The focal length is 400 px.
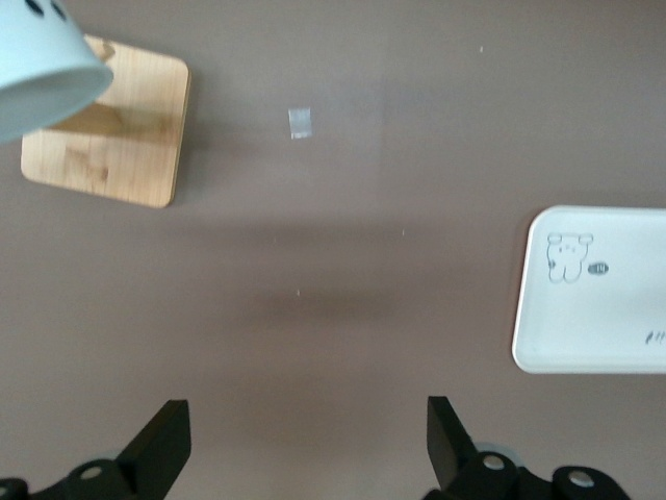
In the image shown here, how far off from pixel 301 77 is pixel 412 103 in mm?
127

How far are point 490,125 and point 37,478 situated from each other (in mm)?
731

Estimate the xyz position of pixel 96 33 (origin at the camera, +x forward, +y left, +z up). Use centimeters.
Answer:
(41.7, 25.1, 23.1)

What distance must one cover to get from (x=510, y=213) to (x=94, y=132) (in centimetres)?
46.8

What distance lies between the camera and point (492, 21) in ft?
1.433

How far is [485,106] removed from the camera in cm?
45.8

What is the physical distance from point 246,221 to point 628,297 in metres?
0.497

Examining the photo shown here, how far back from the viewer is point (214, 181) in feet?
1.507

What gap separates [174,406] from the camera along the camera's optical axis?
140 millimetres

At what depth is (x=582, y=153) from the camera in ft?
1.561

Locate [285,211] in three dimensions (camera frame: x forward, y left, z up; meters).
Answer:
(0.472, 0.059, 0.050)

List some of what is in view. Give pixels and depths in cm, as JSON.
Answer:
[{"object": "small tape scrap", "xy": [300, 122], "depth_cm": 45.0}, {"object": "tray", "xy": [598, 303], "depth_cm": 52.0}]

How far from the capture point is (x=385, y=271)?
19.50 inches

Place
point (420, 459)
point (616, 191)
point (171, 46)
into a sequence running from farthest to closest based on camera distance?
1. point (420, 459)
2. point (616, 191)
3. point (171, 46)

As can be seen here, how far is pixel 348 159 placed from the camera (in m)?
0.463

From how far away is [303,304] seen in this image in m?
0.499

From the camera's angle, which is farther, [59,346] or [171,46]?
[59,346]

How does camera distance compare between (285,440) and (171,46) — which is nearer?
(171,46)
